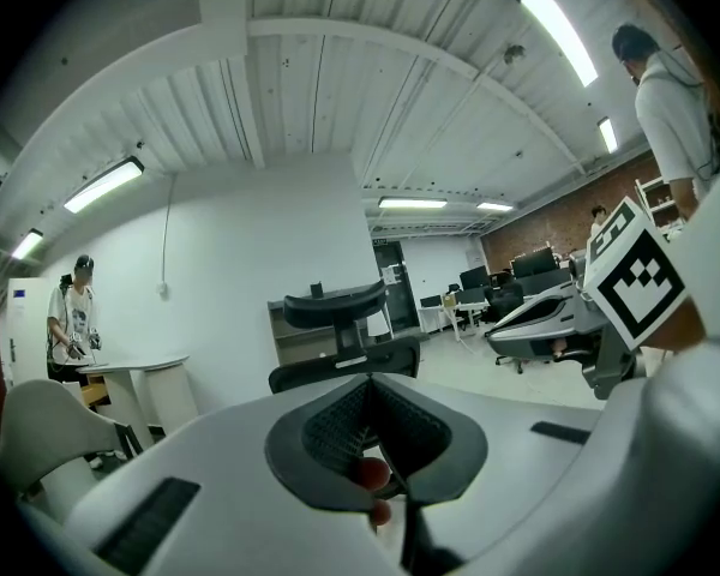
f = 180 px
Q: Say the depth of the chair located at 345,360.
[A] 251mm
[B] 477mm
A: B
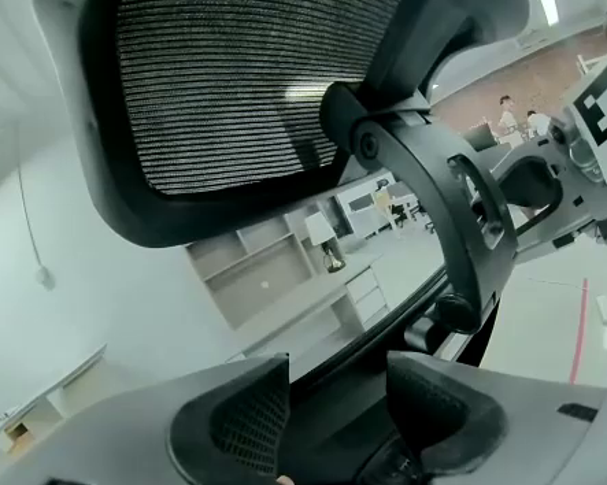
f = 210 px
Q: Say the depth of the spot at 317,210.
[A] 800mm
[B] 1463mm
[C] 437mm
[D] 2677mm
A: B
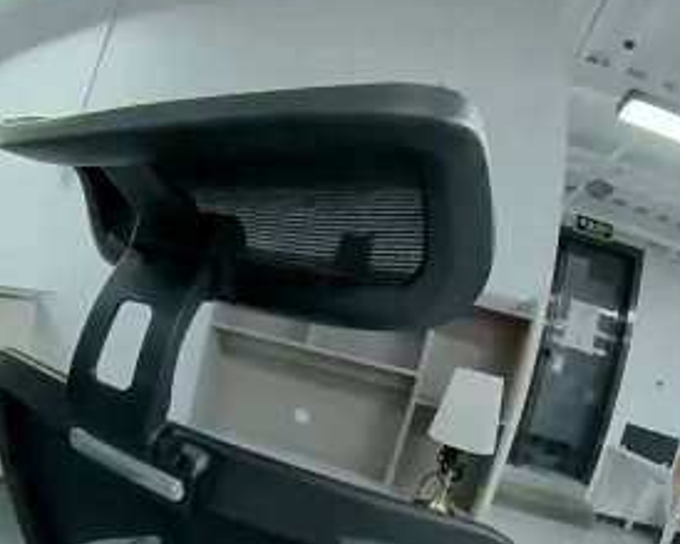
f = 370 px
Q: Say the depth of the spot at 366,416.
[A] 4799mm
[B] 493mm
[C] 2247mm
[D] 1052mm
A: D
